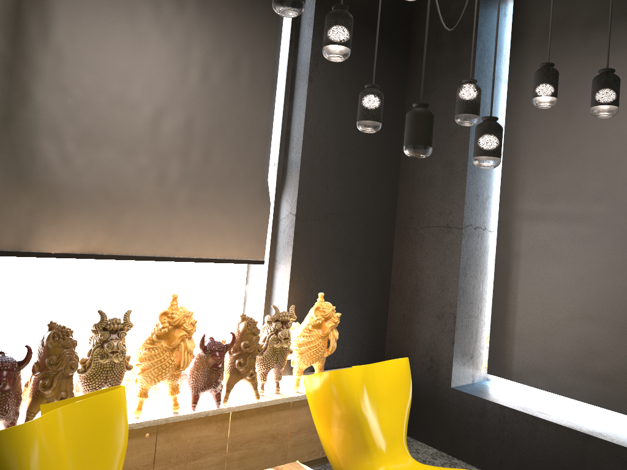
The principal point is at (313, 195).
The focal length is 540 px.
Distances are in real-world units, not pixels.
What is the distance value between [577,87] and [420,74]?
4.05 ft

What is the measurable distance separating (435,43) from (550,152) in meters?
1.31

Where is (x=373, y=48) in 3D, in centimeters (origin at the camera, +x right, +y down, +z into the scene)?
(50, -122, 449)

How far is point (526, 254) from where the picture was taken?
4209 mm

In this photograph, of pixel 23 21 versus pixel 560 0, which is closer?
pixel 23 21

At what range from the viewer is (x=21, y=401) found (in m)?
2.48

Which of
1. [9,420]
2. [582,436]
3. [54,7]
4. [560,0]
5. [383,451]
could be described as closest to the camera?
[9,420]

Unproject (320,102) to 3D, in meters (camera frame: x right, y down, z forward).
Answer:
(0.05, -0.71, 4.13)

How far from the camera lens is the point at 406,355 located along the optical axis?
4.46 metres

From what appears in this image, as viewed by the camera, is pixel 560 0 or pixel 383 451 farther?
pixel 560 0

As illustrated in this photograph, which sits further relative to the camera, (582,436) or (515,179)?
(515,179)

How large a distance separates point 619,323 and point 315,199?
7.42ft

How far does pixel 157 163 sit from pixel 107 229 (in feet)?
1.73

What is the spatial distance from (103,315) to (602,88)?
267 centimetres

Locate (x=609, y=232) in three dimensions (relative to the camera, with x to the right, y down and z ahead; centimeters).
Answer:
(206, 25, 377)

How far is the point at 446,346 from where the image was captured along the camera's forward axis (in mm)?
4171

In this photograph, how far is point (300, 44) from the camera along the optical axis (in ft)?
13.6

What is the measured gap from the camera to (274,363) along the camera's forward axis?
341cm

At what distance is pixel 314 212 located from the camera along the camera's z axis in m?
4.10

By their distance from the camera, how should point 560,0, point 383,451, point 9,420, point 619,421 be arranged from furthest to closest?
point 560,0 → point 619,421 → point 383,451 → point 9,420

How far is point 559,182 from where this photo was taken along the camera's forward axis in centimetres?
407

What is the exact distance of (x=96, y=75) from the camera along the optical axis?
3.26 metres

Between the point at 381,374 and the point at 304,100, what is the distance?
6.67 feet
